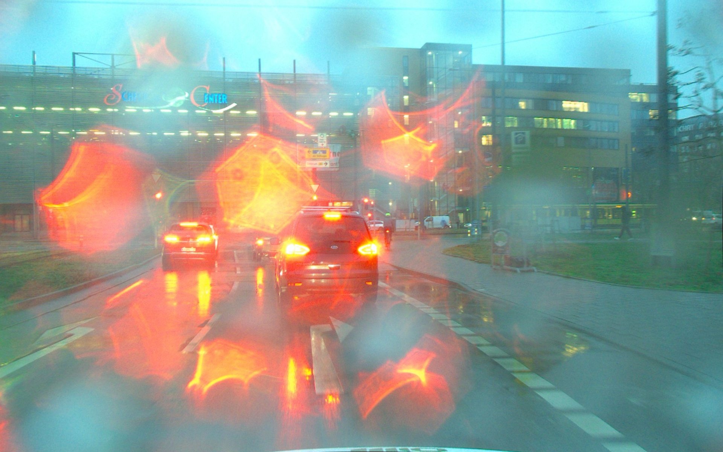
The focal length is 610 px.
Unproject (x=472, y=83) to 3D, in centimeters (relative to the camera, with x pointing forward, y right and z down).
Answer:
(1688, 291, -368)

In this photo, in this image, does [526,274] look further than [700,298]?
Yes

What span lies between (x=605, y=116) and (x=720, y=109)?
2832 mm

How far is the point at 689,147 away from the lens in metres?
13.1

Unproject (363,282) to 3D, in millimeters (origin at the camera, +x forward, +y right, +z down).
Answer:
(10680, -65, 1001)

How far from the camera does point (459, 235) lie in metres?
17.4

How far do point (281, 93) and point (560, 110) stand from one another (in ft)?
84.6

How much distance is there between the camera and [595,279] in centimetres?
1623

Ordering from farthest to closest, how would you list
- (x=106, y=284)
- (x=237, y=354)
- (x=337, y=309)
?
(x=106, y=284) → (x=337, y=309) → (x=237, y=354)

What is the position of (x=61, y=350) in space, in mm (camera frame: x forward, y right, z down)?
(7366, -3711, 1485)

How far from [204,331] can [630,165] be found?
1247 centimetres

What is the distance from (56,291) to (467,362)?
10.5 metres

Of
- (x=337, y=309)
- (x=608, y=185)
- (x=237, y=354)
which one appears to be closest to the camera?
(x=237, y=354)

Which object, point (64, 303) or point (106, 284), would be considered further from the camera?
point (106, 284)

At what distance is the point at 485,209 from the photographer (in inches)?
679

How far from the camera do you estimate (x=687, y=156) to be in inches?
528

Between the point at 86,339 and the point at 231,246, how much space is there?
47.5 feet

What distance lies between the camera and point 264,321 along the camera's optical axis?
10179mm

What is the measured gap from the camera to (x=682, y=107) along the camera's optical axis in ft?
48.3

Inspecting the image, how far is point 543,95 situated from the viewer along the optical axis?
54.7ft

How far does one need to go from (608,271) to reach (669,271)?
59.3 inches

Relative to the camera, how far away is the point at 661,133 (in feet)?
56.3

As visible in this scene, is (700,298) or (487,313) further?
(487,313)
